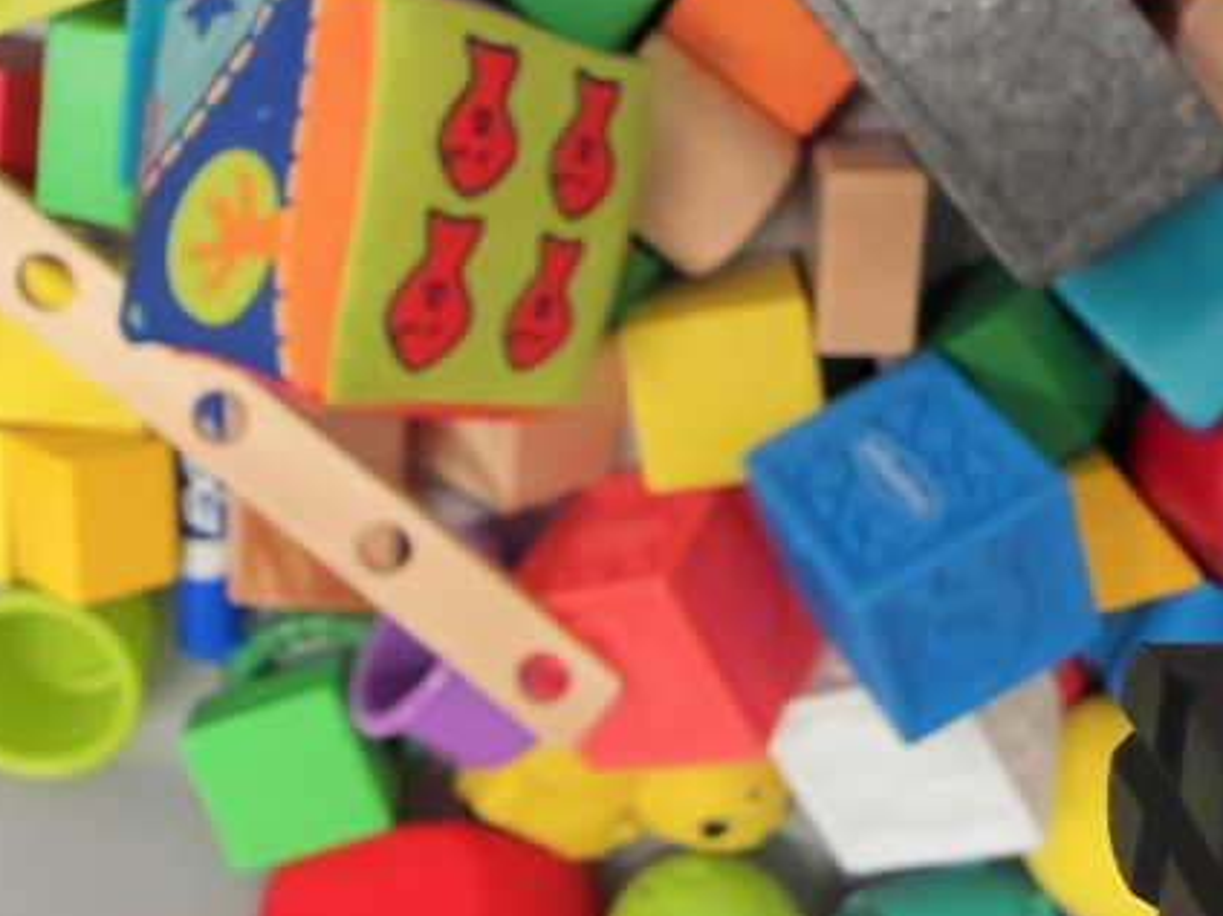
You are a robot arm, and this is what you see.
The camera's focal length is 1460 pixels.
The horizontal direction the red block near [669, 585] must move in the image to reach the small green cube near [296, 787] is left.
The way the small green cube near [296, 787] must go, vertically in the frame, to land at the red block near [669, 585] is up.
